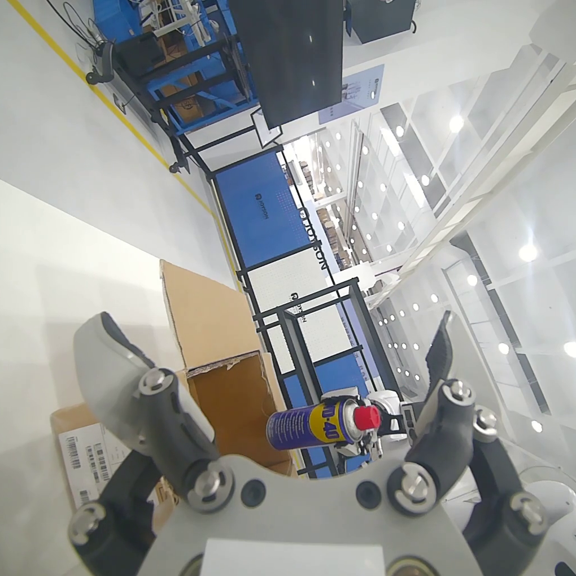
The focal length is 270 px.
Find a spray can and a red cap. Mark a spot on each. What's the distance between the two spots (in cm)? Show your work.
Spray can: pixel (335, 421), depth ≈ 39.7 cm
Red cap: pixel (367, 417), depth ≈ 39.6 cm
Gap in the image plane ≈ 4.8 cm
Depth gap = 39.7 − 39.6 = 0.1 cm
Distance = √(gap in the image plane² + depth gap²) = √(4.8² + 0.1²) = 4.8 cm
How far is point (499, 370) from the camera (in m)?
5.151
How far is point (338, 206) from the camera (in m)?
5.444
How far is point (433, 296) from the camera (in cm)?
595.8
